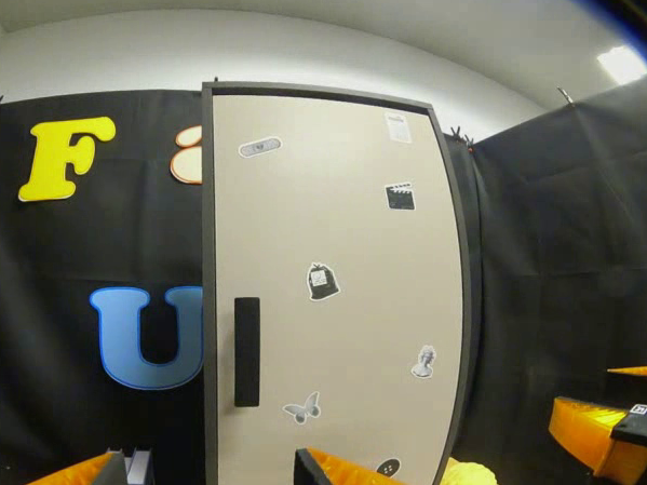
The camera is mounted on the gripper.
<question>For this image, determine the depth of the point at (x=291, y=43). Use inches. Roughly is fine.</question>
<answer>~49 in.</answer>
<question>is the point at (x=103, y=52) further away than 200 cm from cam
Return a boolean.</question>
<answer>False</answer>
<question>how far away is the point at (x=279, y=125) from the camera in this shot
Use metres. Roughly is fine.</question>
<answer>~0.48 m.</answer>
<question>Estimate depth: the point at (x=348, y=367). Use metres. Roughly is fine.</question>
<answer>~0.41 m.</answer>
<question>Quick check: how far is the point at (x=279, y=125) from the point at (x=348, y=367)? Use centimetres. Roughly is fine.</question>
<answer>~38 cm.</answer>
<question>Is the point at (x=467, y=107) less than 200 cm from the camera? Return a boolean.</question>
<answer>True</answer>
